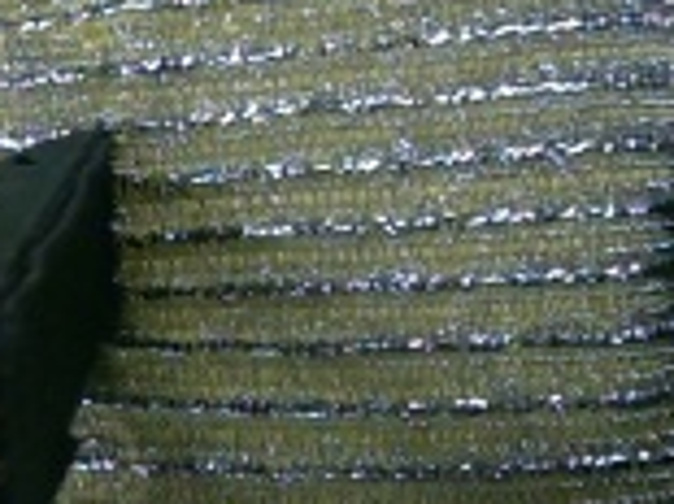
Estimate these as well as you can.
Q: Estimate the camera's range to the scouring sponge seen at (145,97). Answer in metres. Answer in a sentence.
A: Seen from the camera, the scouring sponge seen at (145,97) lies at a depth of 0.093 m.
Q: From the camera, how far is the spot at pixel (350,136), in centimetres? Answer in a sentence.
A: The spot at pixel (350,136) lies at roughly 9.2 cm from the camera.
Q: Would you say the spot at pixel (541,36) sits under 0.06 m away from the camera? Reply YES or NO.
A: NO.
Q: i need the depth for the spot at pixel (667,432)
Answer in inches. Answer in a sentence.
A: Seen from the camera, the spot at pixel (667,432) lies at a depth of 3.6 in.
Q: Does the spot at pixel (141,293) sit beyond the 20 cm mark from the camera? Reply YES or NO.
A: NO.
